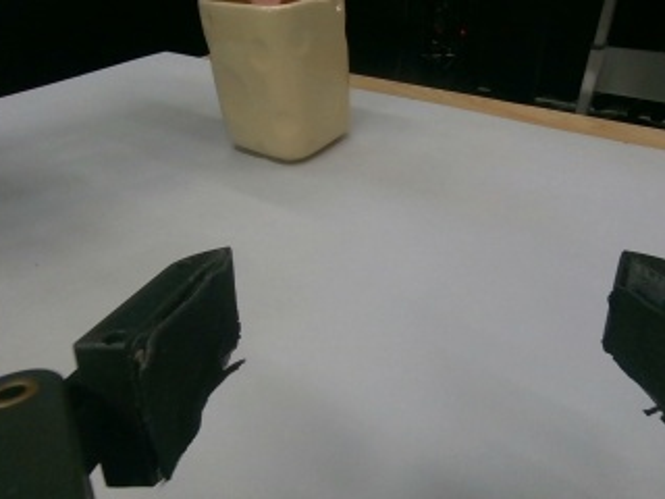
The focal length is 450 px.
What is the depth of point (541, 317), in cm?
21.7
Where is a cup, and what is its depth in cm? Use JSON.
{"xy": [279, 71], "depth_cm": 30.1}
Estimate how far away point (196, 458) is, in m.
0.166
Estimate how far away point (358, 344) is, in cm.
20.7
